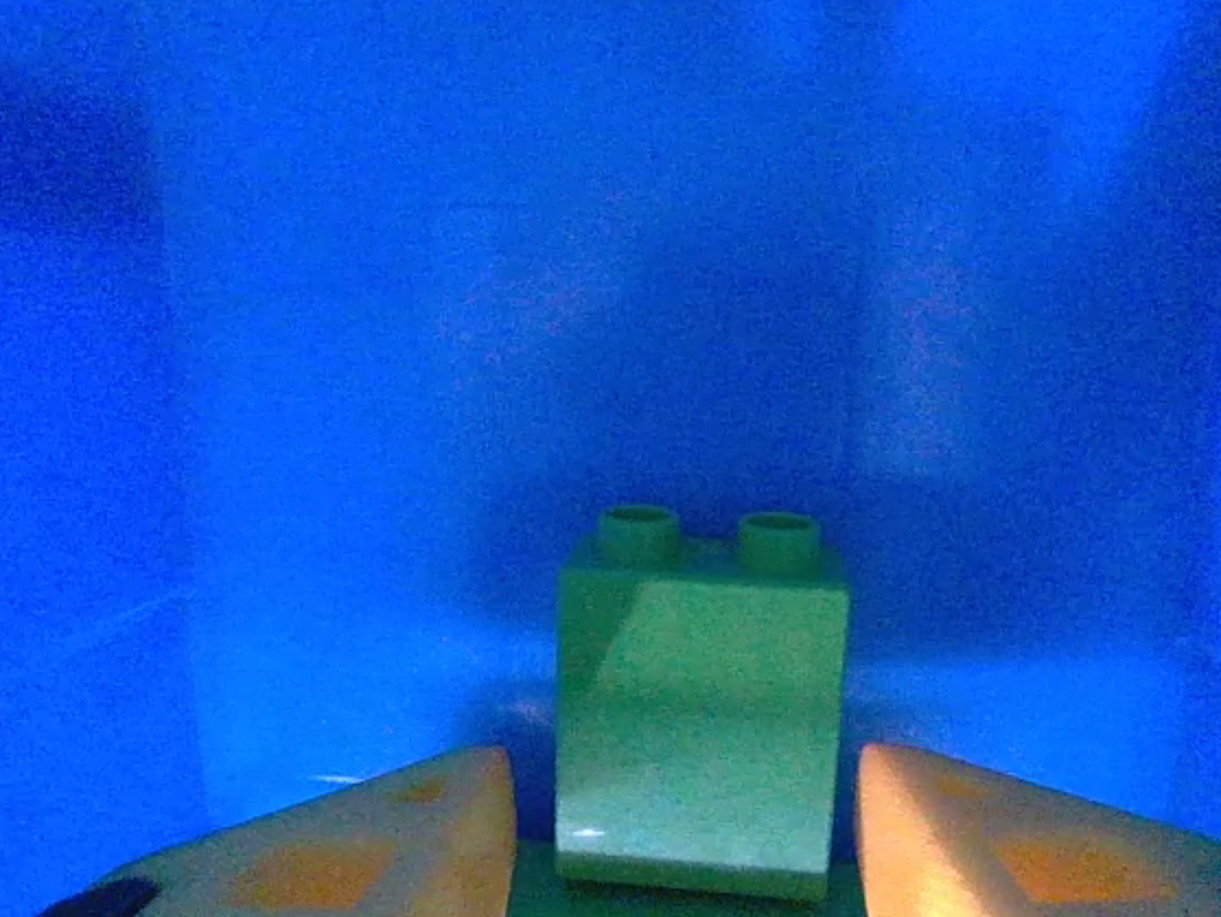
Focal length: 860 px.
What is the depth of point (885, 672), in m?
0.104
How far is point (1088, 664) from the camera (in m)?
0.101
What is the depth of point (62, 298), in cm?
9.3
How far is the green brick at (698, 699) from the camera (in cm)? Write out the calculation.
Real span ≈ 2.9 cm
Edges: (559, 690), (839, 710)
Apparent span = √((839 − 559)² + (710 − 690)²) = 281 px
Distance = focal length × real span ÷ apparent span = 860 × 2.9 ÷ 281 = 8.9 cm
